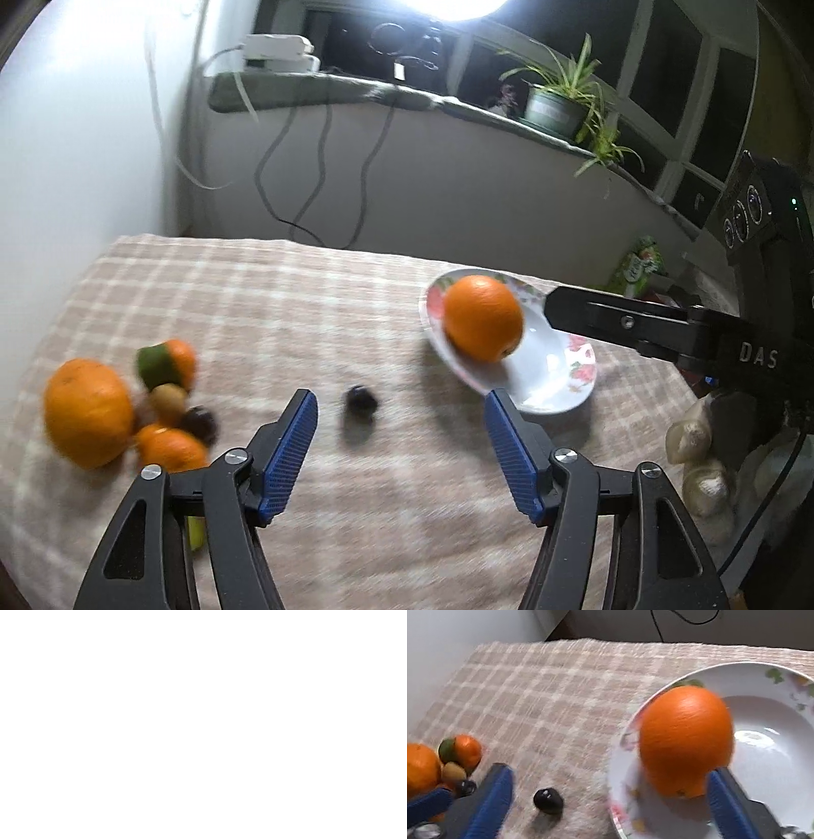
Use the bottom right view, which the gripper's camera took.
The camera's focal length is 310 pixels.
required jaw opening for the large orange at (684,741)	2.4 inches.
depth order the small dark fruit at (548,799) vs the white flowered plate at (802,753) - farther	The small dark fruit.
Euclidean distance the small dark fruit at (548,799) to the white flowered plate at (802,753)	7.8 inches.
